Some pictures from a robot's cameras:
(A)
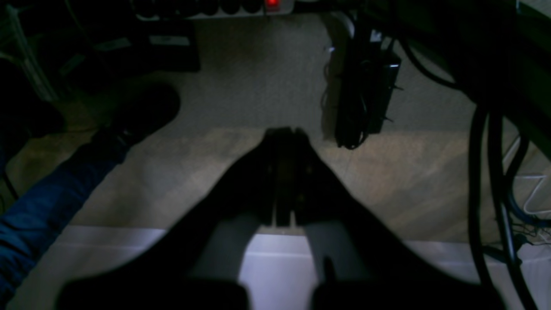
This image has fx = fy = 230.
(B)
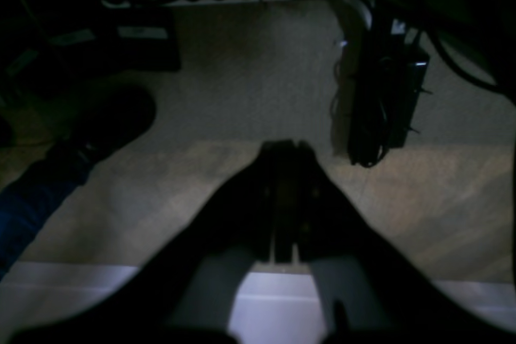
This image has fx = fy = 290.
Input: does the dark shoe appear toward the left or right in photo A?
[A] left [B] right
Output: [A]
